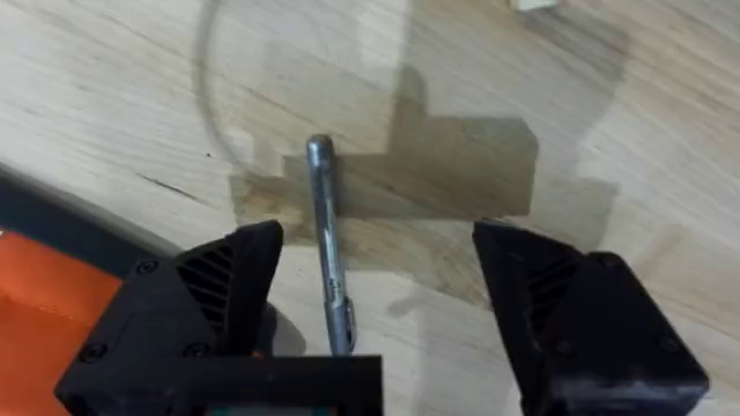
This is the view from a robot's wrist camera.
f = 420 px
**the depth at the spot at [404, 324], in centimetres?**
The camera is 25.2 cm from the spot at [404, 324].

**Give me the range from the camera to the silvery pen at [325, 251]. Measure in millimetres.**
I'd estimate 220 mm.

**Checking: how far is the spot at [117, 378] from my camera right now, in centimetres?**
Its depth is about 9.9 cm.

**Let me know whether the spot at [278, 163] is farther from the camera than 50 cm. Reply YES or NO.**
NO

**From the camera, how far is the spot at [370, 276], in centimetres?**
23.6 cm from the camera.

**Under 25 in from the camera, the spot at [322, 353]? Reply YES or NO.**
YES

